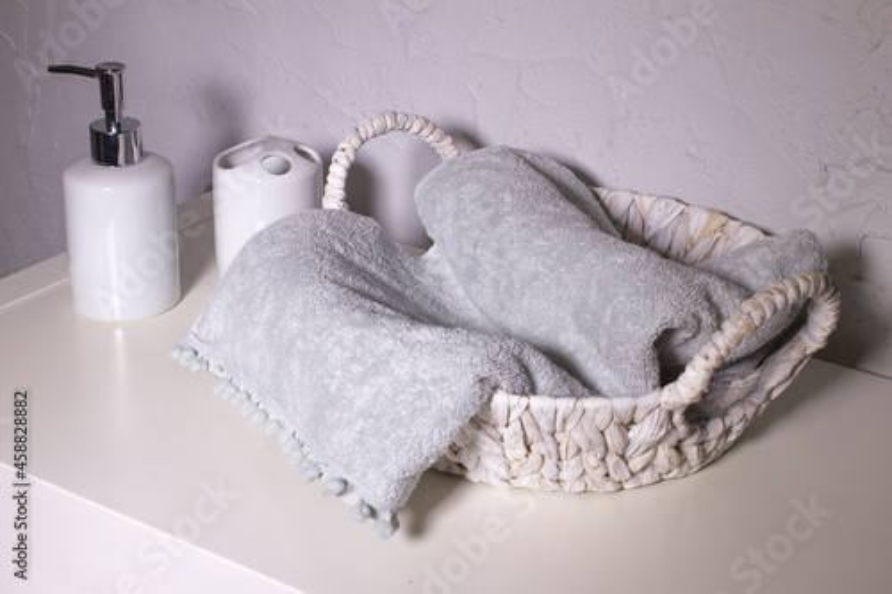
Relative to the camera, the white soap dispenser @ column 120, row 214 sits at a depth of 40 inches.
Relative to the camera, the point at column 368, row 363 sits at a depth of 34 inches.
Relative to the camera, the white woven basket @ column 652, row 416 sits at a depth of 34 inches.
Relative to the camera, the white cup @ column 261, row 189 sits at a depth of 42 inches.
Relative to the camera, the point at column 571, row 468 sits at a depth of 35 inches.
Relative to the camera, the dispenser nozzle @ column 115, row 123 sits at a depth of 40 inches.
